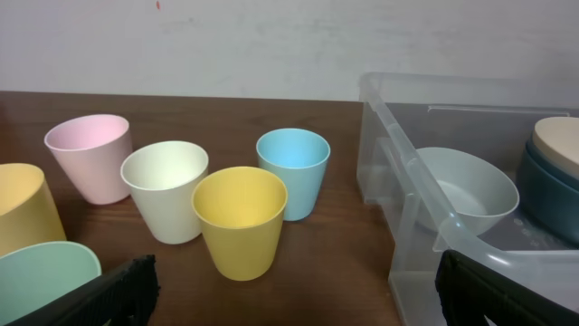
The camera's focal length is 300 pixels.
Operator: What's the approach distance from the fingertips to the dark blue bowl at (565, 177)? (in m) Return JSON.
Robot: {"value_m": 0.179}
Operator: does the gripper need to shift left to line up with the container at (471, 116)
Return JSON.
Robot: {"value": false}
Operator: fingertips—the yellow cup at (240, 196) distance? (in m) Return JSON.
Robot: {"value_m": 0.190}
